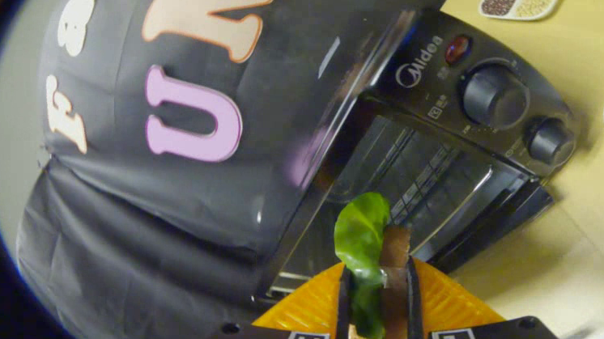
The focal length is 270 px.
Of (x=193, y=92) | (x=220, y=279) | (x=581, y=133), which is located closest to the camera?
(x=581, y=133)

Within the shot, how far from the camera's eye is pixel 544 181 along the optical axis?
160 mm

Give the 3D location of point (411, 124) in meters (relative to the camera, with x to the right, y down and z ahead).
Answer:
(0.052, -0.025, 0.119)

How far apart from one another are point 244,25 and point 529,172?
0.593m

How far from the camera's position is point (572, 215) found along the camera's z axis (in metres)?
0.131

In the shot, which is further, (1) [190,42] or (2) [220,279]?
(2) [220,279]

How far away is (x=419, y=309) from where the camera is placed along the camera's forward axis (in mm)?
80

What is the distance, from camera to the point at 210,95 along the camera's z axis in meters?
0.628

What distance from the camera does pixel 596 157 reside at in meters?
0.115

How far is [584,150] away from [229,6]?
0.658m

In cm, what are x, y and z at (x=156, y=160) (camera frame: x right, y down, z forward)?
(-49.1, -2.6, 78.6)

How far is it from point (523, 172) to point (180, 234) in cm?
104.9

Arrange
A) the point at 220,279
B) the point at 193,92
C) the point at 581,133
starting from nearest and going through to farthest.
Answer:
the point at 581,133 < the point at 193,92 < the point at 220,279

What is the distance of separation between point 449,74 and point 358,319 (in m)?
0.139

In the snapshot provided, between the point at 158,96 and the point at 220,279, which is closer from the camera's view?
the point at 158,96

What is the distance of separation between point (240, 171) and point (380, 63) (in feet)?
2.431

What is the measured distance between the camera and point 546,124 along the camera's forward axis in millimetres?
112

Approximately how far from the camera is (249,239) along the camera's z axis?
100.5 centimetres

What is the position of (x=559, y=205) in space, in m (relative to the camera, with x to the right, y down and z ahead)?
(0.214, 0.041, 0.145)

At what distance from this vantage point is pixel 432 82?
104 millimetres

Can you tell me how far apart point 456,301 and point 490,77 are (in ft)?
0.386

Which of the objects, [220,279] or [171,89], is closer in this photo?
[171,89]

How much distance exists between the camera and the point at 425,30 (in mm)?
89
